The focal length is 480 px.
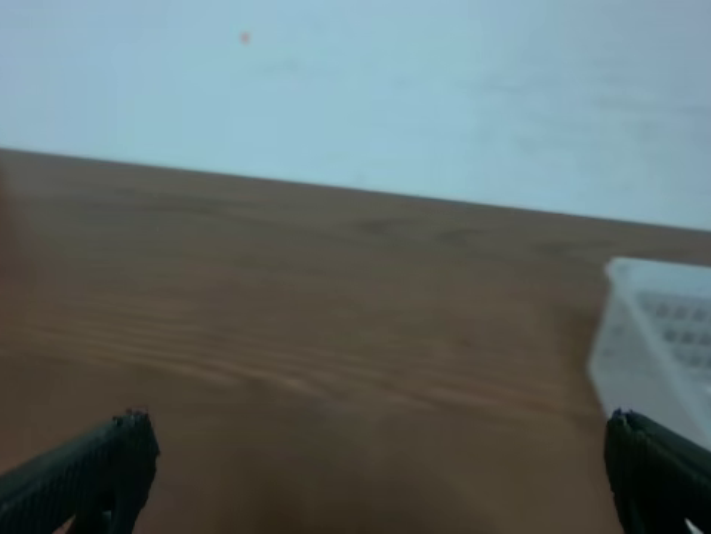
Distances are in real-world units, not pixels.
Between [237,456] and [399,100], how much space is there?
1.356 ft

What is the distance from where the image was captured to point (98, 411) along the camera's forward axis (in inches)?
11.82

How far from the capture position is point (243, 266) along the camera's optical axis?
447 mm

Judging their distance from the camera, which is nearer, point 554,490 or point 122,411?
point 554,490

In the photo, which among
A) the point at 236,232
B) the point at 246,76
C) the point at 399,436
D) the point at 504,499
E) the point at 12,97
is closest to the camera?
the point at 504,499

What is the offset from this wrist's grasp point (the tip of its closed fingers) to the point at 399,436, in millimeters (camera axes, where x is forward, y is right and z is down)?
(202, 24, 72)

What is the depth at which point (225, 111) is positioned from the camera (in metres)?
0.581

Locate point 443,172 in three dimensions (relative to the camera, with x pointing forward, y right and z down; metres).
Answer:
(0.580, 0.107, -0.114)

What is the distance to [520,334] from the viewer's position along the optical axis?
0.388 meters

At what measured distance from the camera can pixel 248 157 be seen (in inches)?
23.93

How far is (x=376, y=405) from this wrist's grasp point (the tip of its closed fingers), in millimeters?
230

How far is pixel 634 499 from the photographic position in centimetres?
8.3

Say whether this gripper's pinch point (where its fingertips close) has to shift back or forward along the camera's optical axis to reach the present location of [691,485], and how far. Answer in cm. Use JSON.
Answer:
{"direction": "back", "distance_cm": 2.7}

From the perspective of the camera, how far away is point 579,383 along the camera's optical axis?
0.346 meters

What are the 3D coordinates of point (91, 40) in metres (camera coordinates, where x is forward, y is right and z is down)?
(0.560, -0.303, -0.259)

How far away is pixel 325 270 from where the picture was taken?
1.479 ft

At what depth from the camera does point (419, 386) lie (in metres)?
0.334

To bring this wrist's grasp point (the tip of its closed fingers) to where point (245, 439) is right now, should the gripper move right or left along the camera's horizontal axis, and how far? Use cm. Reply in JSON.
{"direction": "left", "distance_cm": 6.9}

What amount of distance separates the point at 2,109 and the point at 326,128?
417 millimetres

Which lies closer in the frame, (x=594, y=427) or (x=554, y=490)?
(x=554, y=490)

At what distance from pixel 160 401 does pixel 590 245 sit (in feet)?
1.489

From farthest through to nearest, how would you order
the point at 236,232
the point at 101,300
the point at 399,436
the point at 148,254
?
the point at 236,232 > the point at 148,254 > the point at 101,300 > the point at 399,436

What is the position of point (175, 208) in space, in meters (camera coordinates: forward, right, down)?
(0.536, -0.197, -0.064)

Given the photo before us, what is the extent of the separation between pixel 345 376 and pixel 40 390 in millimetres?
195

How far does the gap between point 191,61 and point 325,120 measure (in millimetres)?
164

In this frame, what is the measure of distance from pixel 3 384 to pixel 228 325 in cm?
14.5
